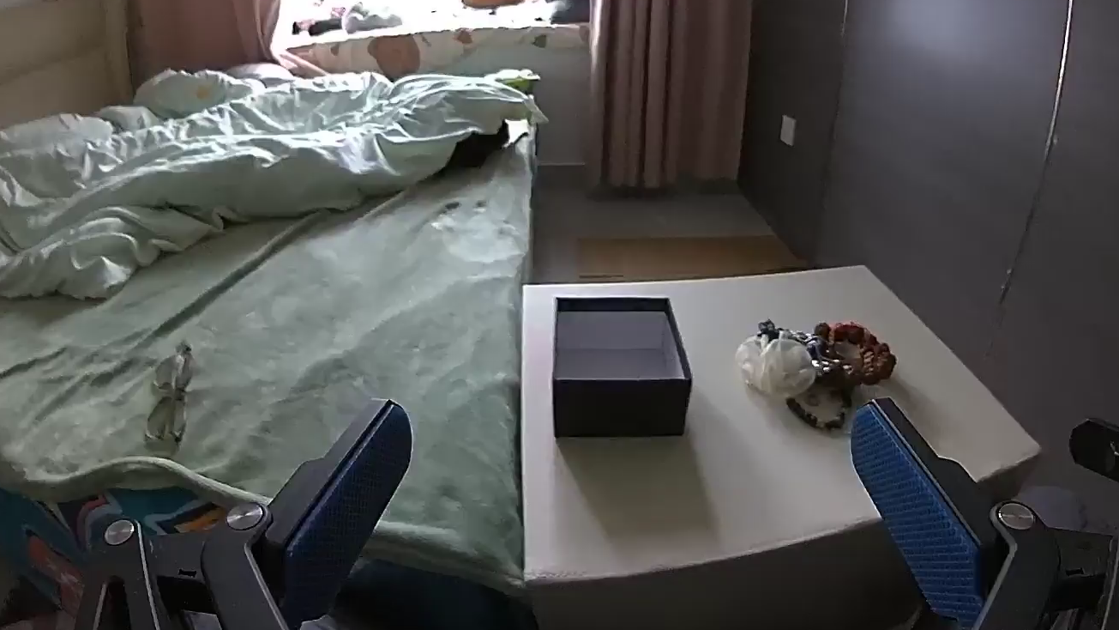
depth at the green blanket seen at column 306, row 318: 49.4 cm
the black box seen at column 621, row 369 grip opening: 10.2 cm
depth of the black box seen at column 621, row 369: 39.0 cm
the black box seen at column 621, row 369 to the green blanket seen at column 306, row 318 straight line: 35.9 cm
